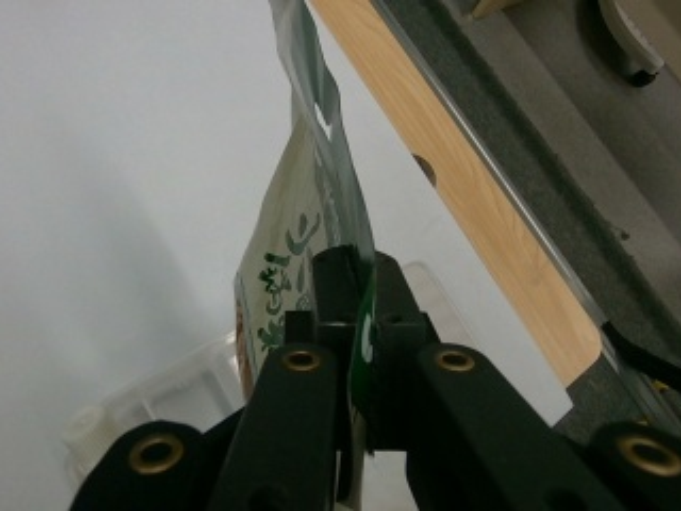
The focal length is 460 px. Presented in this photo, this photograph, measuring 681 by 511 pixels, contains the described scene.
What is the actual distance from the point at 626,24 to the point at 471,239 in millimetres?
1541

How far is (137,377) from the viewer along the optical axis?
0.312 m

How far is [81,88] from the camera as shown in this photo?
36.5cm

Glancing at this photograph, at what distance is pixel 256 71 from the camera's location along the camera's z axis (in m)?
0.425

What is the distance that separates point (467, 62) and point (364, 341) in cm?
152.7

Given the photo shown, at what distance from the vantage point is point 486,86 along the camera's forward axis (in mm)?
1422

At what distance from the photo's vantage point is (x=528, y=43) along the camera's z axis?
5.071 ft

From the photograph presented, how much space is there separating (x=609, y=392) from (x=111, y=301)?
4.249 feet

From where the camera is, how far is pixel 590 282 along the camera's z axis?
51.50 inches

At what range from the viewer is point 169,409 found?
0.311 meters

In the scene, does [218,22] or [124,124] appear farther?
[218,22]

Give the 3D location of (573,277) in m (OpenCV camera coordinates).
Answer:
(0.624, 0.060, 1.282)

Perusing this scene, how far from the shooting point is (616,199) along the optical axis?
143.9 cm

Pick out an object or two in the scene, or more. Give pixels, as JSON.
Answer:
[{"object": "pouch", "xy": [303, 256]}]

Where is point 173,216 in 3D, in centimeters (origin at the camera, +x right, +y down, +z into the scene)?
(-13.2, -3.1, 35.6)

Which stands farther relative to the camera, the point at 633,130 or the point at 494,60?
the point at 633,130

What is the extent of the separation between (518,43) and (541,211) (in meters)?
0.597
